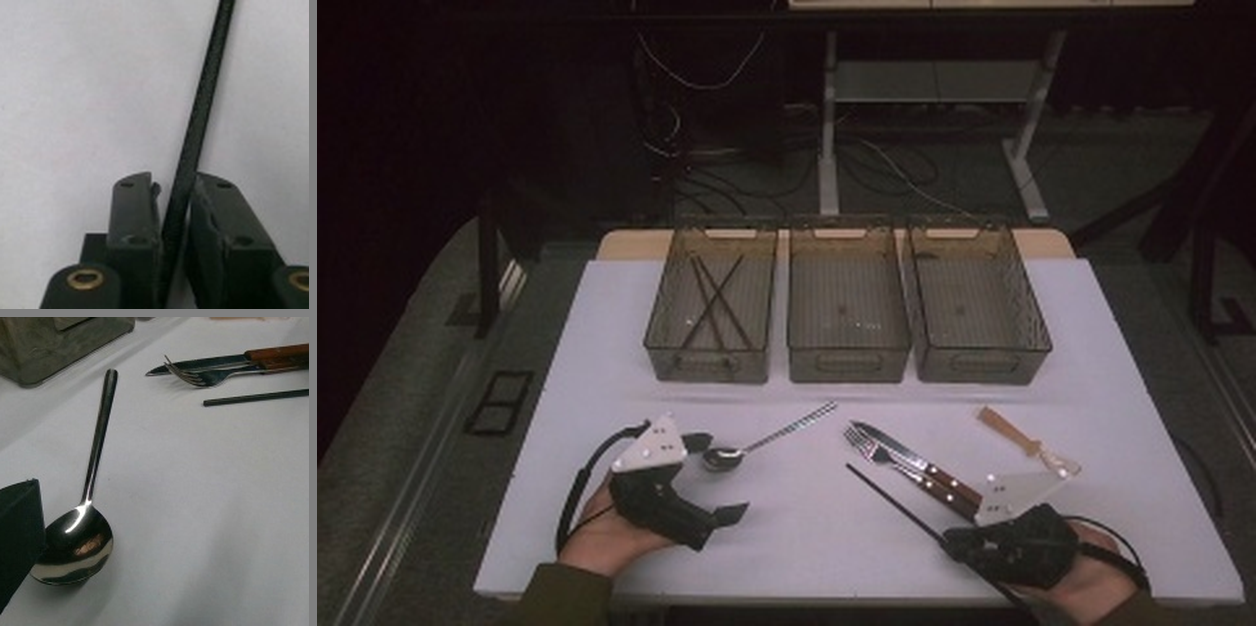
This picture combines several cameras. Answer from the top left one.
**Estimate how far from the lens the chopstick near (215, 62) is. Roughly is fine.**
Depth: 13 centimeters.

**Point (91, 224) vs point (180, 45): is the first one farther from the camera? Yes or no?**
no

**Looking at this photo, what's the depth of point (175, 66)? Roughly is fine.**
I'd estimate 13 centimeters.

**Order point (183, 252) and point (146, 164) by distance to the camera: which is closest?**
It's point (183, 252).

